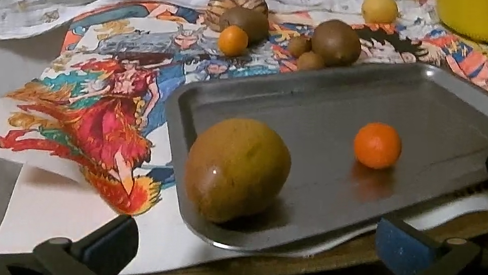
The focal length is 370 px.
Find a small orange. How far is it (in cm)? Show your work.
Position in the image: (378, 145)
Opposite edges: (377, 122), (377, 169)
Apparent size = 169 - 122 = 47 px
Physical size ≈ 3.1 cm
Depth = focal length × physical size / apparent size = 370 × 3.1 / 47 = 24.4 cm
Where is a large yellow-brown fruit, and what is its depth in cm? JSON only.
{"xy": [238, 164], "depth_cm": 17.9}
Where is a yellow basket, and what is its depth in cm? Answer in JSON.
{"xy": [481, 13], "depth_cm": 49.5}
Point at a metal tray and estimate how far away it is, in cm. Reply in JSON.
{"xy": [448, 122], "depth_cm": 31.2}
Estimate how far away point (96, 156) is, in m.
0.256
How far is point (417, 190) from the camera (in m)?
0.224
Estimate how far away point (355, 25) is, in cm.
53.9
